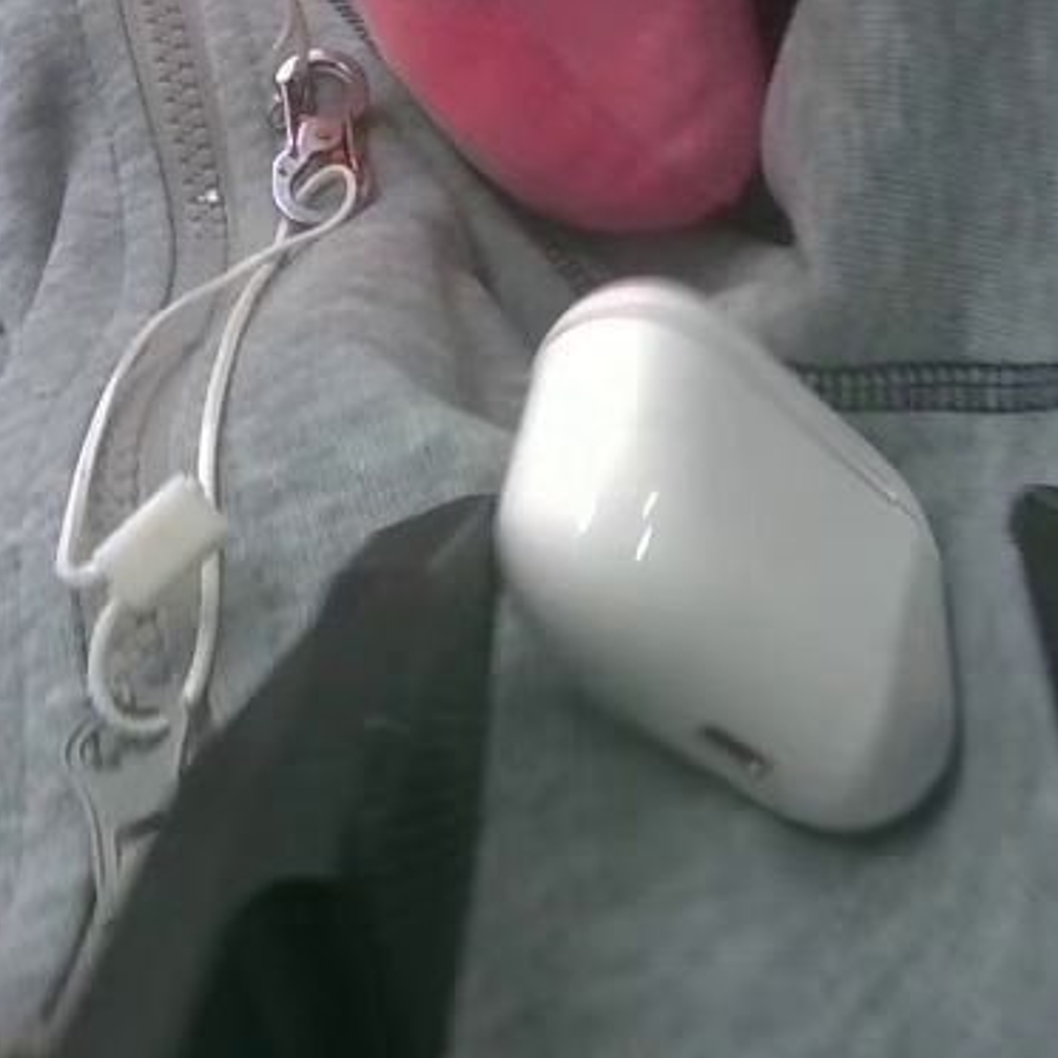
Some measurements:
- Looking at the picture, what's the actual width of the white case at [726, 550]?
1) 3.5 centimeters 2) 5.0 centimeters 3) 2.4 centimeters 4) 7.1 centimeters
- 1
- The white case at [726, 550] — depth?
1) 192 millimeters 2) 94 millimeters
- 2
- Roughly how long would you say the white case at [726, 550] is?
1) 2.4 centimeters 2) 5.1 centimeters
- 2
